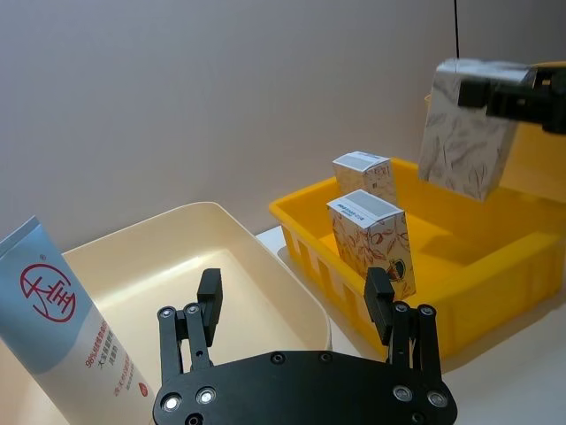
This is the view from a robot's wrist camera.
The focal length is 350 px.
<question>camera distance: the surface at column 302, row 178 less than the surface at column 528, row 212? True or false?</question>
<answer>false</answer>
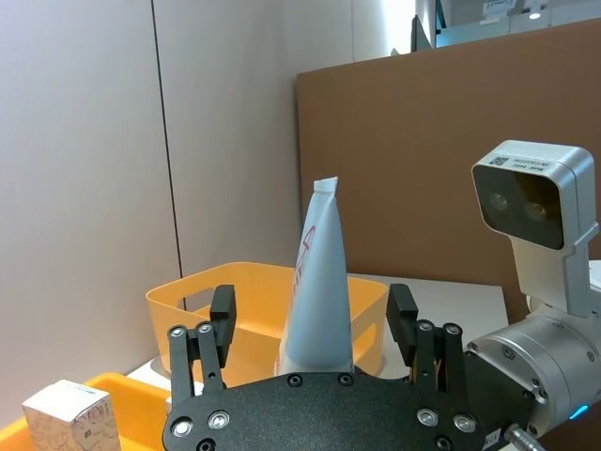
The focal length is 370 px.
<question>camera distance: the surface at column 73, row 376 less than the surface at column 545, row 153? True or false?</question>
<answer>false</answer>
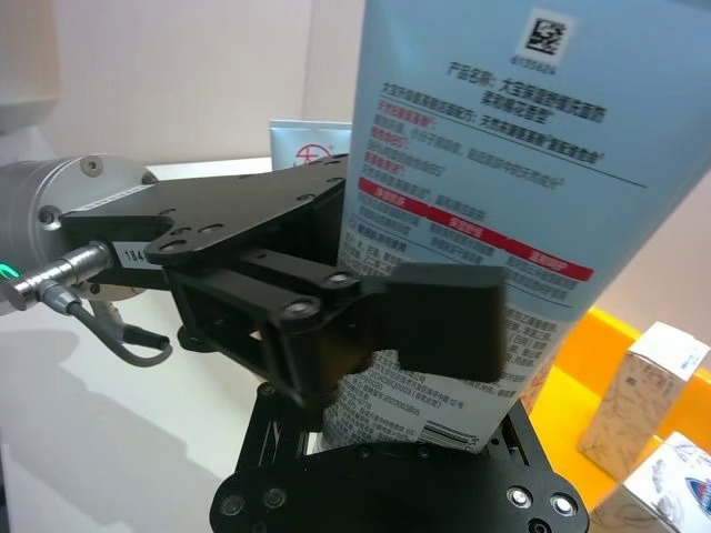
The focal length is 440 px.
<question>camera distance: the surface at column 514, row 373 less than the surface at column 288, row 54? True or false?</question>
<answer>true</answer>
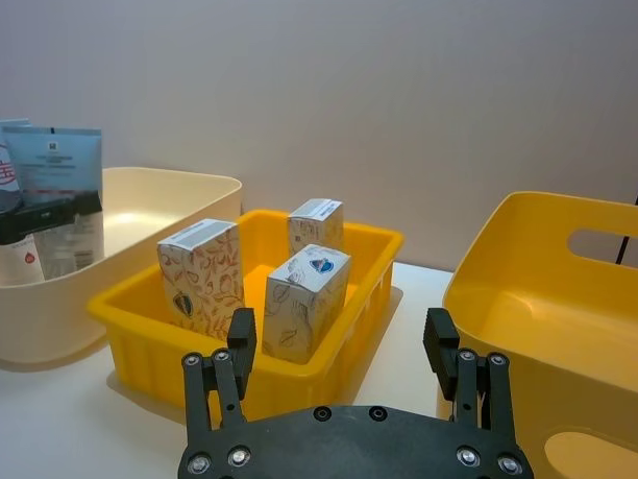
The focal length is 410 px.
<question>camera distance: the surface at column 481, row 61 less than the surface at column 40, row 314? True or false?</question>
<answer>false</answer>
